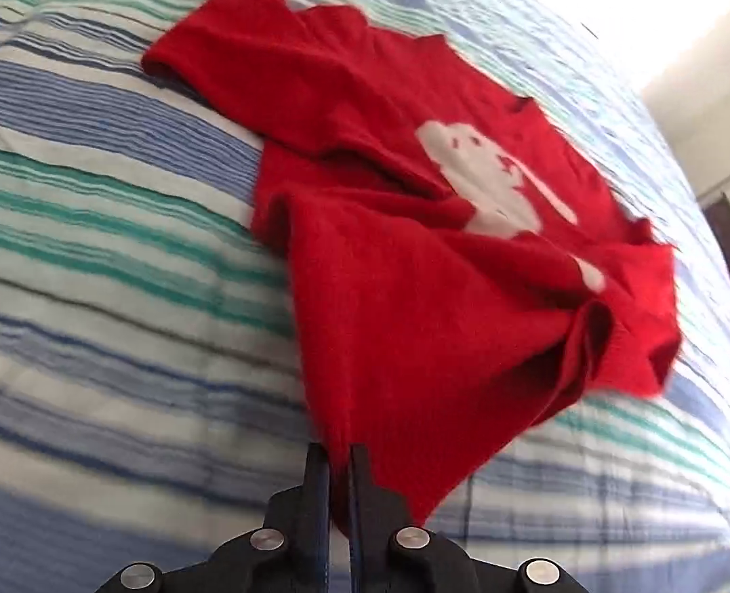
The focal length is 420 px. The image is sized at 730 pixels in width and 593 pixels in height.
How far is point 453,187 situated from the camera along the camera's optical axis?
0.874 ft

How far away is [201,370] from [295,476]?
0.178 ft

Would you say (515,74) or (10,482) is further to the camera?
(515,74)

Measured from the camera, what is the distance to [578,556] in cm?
19.3

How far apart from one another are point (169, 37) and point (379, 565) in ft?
0.937

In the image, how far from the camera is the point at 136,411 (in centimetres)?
12.9

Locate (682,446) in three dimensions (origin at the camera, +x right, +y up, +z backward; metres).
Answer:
(0.335, -0.140, -0.320)

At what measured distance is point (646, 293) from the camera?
1.125 ft

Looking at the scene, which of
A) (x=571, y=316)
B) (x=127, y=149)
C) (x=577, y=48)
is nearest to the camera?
(x=127, y=149)

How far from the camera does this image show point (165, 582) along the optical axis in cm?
5.9

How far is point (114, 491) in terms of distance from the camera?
11.2 cm

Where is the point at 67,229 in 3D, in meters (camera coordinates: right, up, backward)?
(-0.126, 0.033, -0.145)

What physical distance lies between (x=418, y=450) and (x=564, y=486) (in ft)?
0.418

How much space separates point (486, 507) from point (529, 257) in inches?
5.24

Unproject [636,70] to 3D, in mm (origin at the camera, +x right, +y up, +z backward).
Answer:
(1535, 1324, -1732)

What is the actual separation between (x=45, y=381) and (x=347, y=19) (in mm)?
354

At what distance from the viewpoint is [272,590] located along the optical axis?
2.42 inches

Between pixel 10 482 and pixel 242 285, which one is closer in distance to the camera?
pixel 10 482

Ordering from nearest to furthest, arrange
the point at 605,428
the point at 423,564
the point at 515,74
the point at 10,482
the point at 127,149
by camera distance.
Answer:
the point at 423,564, the point at 10,482, the point at 127,149, the point at 605,428, the point at 515,74

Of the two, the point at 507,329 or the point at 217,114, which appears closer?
the point at 507,329

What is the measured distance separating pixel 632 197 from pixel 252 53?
0.529 m

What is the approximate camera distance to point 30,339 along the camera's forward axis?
0.119 meters

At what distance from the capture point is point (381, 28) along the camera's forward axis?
0.365 metres
